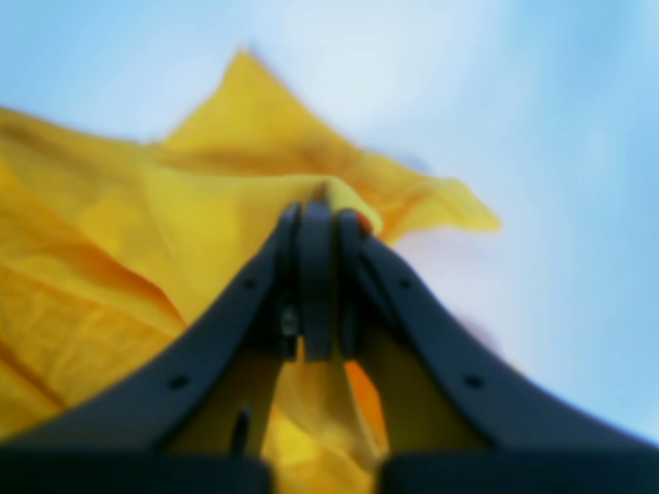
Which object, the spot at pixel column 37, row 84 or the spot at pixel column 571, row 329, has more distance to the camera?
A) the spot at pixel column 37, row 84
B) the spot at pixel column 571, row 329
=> A
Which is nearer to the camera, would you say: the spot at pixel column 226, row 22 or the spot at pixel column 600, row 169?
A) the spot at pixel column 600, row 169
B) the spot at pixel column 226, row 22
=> A
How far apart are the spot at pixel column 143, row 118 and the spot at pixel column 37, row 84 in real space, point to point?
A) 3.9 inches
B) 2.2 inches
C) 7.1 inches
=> A
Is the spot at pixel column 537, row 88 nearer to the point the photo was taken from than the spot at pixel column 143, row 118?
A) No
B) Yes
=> B
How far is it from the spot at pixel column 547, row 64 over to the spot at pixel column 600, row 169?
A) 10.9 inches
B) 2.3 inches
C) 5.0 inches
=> B
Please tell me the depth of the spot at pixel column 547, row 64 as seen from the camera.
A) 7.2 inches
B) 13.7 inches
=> A
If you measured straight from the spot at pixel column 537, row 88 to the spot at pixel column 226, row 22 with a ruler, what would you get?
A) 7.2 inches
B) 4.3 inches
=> A
